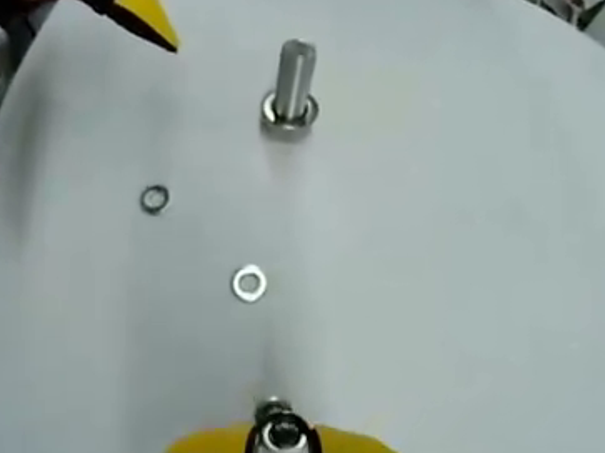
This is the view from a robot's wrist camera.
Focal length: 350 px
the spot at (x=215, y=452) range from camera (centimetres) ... 7.6
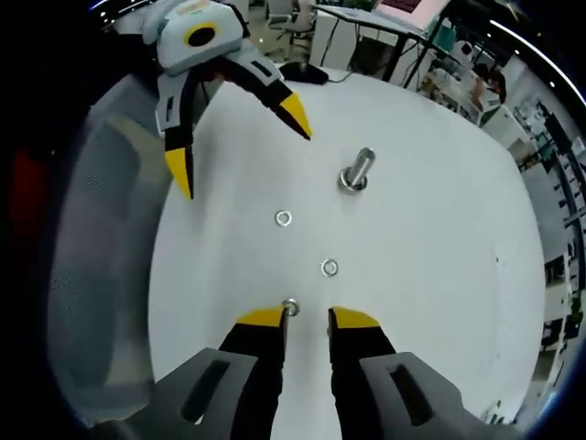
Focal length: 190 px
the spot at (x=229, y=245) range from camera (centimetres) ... 20.2
